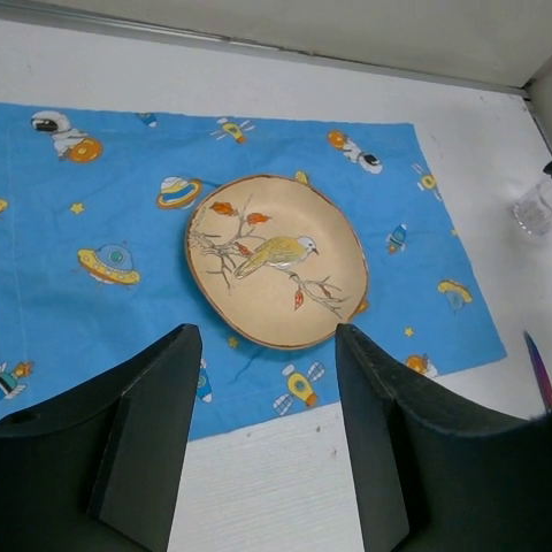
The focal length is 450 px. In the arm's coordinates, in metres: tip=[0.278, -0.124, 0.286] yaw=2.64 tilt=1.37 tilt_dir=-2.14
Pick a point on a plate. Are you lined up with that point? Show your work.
Plate: at (275, 255)
Going straight down, the gripper lands at: (163, 439)
Error right in the picture ≈ 0.094 m
Error up in the picture ≈ 0.191 m
Picture right, in the arm's axes = (cos(yaw), sin(yaw)) = (cos(2.64), sin(2.64)) = (-0.877, 0.481)
Picture up, in the arm's axes = (-sin(yaw), cos(yaw)) = (-0.481, -0.877)
Move = error right × picture right + error up × picture up = 0.094 × (-0.877, 0.481) + 0.191 × (-0.481, -0.877) = (-0.174, -0.122) m
Goal = tip + move = (0.278, -0.124) + (-0.174, -0.122) = (0.104, -0.246) m
Length of the move = √((-0.174)² + (-0.122)²) = 0.213 m
Lined up (within 0.02 m)? 0.213 ≥ 0.02, so no
